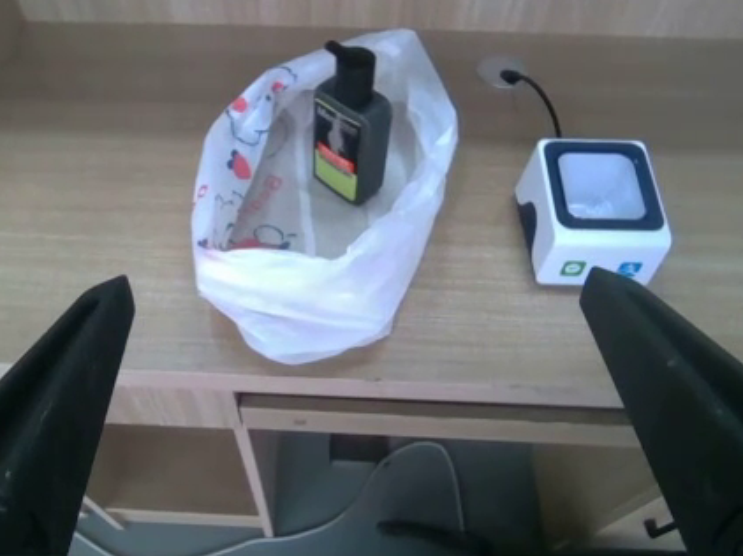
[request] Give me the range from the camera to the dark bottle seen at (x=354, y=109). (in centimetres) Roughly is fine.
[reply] Approximately 47 cm
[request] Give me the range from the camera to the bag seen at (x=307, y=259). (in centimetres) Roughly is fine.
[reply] Approximately 38 cm
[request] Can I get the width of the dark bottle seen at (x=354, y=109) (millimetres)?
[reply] Approximately 62 mm
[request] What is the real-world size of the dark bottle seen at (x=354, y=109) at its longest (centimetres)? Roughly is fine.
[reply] Approximately 13 cm
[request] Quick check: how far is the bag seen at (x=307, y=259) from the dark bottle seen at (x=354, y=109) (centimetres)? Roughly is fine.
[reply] Approximately 16 cm
